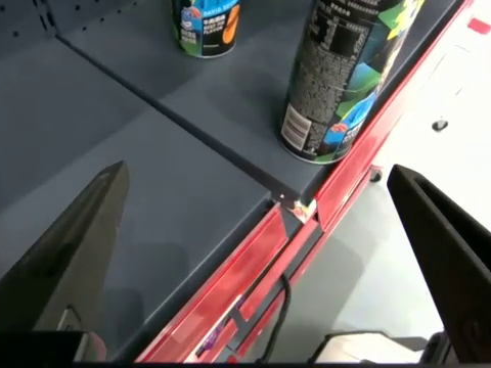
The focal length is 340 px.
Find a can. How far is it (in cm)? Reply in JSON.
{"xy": [355, 30], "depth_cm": 19.6}
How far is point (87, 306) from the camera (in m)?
0.089
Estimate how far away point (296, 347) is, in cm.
103.8
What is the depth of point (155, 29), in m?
0.373
